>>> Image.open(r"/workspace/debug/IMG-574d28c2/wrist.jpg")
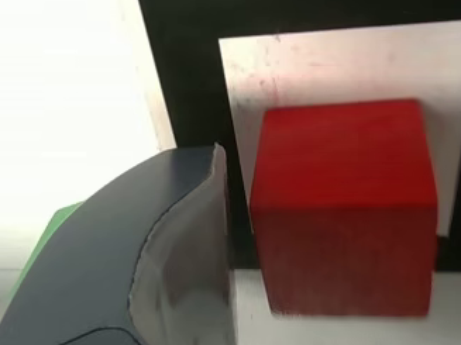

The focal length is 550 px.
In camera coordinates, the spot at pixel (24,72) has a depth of 15.5cm.
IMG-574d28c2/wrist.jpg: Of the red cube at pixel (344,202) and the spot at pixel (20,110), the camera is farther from the spot at pixel (20,110).
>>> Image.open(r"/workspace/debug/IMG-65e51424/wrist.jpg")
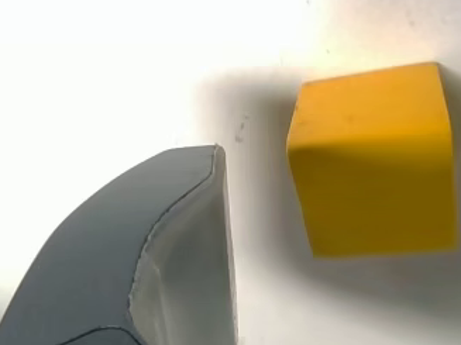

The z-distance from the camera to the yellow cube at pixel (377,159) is 14.0cm.
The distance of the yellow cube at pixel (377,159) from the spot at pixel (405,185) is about 1.0cm.
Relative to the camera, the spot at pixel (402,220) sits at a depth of 14.7cm.
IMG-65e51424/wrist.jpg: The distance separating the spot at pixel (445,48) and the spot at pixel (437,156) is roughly 4.2cm.
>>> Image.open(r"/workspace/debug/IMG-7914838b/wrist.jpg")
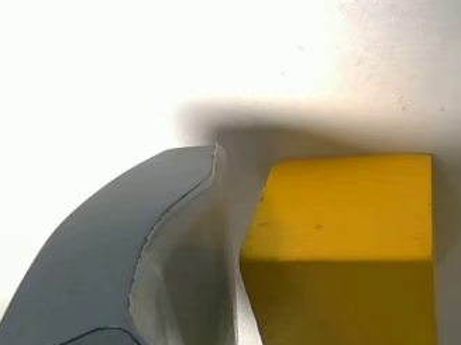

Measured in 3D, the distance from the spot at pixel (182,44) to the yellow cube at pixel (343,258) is 6.7cm.
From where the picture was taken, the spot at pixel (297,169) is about 14.2cm away.
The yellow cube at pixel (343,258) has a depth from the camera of 11.0cm.
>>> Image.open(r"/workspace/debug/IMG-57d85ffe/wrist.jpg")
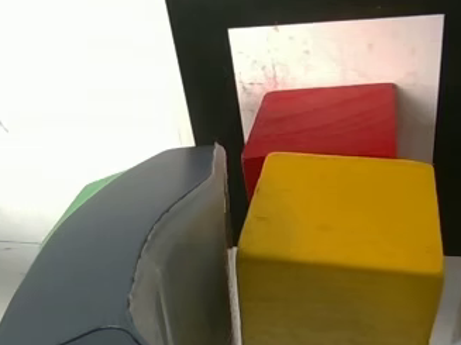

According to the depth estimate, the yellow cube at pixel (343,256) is 10.8cm from the camera.
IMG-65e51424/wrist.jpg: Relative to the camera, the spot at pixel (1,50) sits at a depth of 19.2cm.
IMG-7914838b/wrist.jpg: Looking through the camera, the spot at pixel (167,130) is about 15.5cm away.
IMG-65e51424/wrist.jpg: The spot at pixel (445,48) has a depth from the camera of 16.0cm.
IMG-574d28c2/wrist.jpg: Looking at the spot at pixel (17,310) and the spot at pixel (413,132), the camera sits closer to the spot at pixel (17,310).
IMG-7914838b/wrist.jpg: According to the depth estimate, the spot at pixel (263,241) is 12.0cm from the camera.
